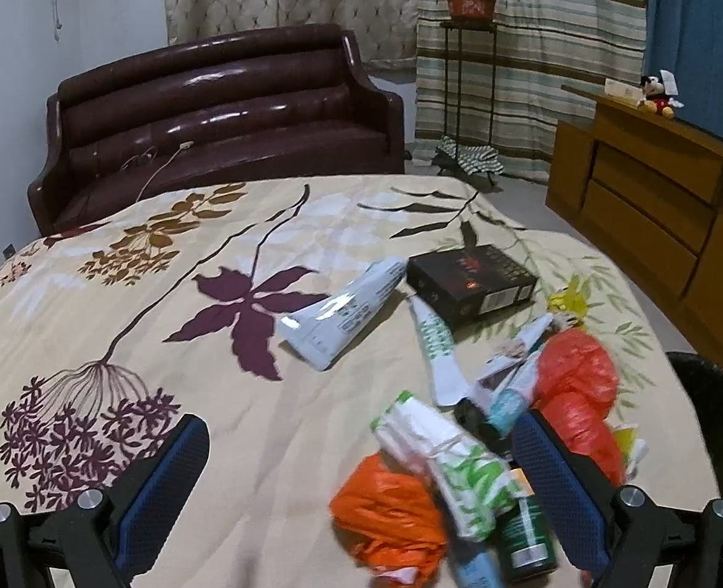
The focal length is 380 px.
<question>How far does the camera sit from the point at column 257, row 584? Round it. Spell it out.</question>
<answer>Twelve centimetres</answer>
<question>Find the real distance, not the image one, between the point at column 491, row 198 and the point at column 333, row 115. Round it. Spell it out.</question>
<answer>One hundred three centimetres</answer>
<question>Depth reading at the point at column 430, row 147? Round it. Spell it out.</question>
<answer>Two hundred twenty-nine centimetres</answer>
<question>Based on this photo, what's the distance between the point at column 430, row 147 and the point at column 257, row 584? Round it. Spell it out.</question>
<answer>Two hundred forty-seven centimetres</answer>
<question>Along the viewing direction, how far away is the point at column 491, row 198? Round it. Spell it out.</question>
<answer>One hundred ninety-five centimetres</answer>
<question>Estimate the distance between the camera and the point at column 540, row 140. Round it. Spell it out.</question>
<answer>One hundred ninety-eight centimetres</answer>
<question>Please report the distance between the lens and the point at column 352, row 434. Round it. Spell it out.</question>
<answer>Nineteen centimetres</answer>
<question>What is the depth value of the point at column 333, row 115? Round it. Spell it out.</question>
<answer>Two hundred five centimetres</answer>
